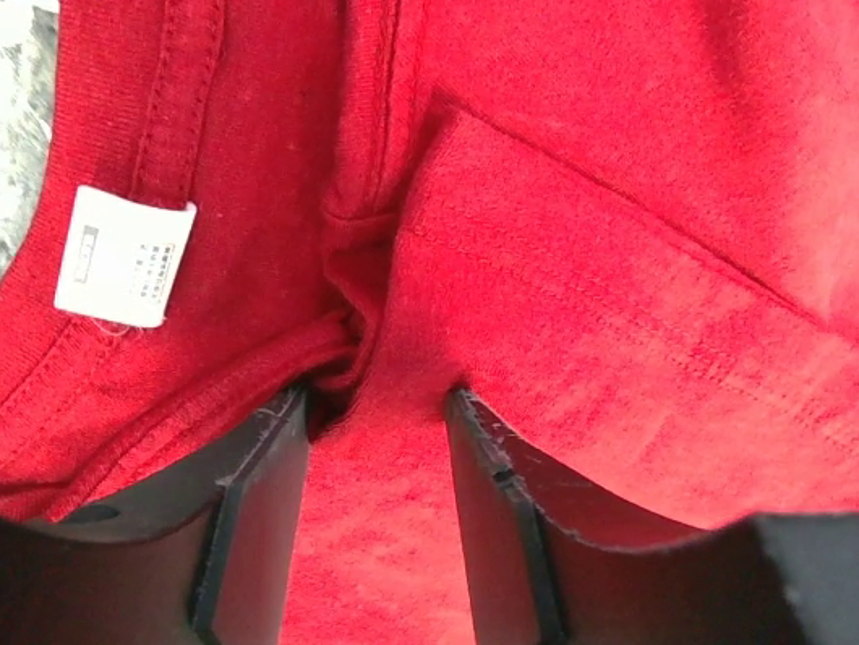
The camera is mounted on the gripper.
Operator: Jaw opening for the white label @ (125, 247)? Use cm. Just the number.
Robot: 2.0
Operator: How far is the red cloth @ (600, 203) away from the white label @ (125, 247)? Use cm. Just the number.
Robot: 10.6
